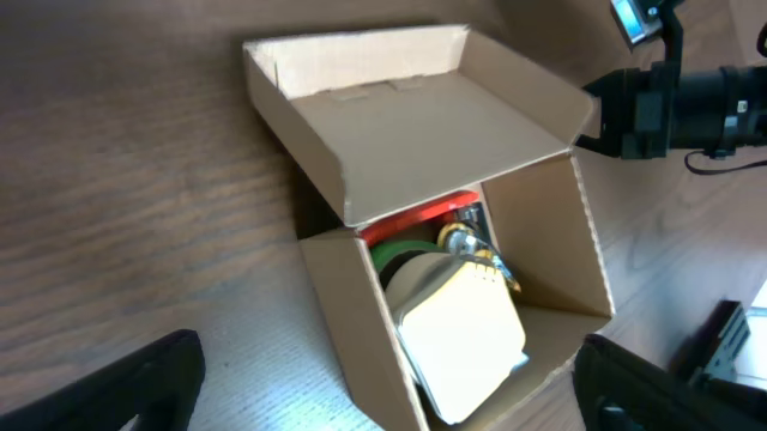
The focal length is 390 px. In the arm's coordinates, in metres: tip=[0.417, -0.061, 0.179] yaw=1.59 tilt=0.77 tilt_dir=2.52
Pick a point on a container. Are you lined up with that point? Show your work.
Container: at (358, 323)
Spot straight below the gripper: (239, 298)
Gap right in the picture ≈ 0.057 m
Gap up in the picture ≈ -0.011 m
Picture right, in the arm's axes = (cos(yaw), sin(yaw)) = (cos(1.59), sin(1.59)) = (-0.019, 1.000)
Picture up, in the arm's axes = (-sin(yaw), cos(yaw)) = (-1.000, -0.019)
Move = gap right * picture right + gap up * picture up = 0.057 * (-0.019, 1.000) + (-0.011) * (-1.000, -0.019) = (0.010, 0.057) m
Goal = tip + move = (0.417, -0.061) + (0.010, 0.057) = (0.427, -0.004) m
Distance to move = sqrt(0.010^2 + 0.057^2) = 0.058 m
Lined up (within 0.02 m)? 0.058 >= 0.02, so no
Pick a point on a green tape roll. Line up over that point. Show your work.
Green tape roll: at (402, 254)
Spot straight below the gripper: (239, 298)
Gap right in the picture ≈ 0.092 m
Gap up in the picture ≈ 0.031 m
Picture right, in the arm's axes = (cos(yaw), sin(yaw)) = (cos(1.59), sin(1.59)) = (-0.019, 1.000)
Picture up, in the arm's axes = (-sin(yaw), cos(yaw)) = (-1.000, -0.019)
Move = gap right * picture right + gap up * picture up = 0.092 * (-0.019, 1.000) + 0.031 * (-1.000, -0.019) = (-0.033, 0.091) m
Goal = tip + move = (0.417, -0.061) + (-0.033, 0.091) = (0.384, 0.030) m
Distance to move = sqrt((-0.033)^2 + 0.091^2) = 0.097 m
Already lined up (within 0.02 m)? 0.097 >= 0.02, so no
